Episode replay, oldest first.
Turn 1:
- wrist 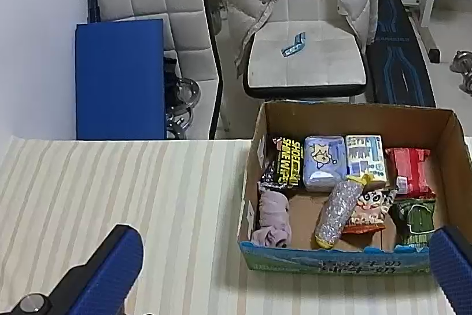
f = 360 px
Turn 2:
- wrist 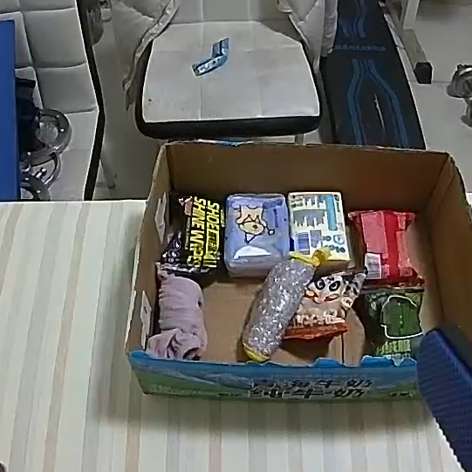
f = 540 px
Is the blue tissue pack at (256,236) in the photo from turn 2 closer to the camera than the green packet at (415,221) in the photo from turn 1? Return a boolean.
False
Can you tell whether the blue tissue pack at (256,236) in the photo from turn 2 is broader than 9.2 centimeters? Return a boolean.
False
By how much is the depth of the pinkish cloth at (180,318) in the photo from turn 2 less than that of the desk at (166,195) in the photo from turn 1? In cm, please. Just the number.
8.1
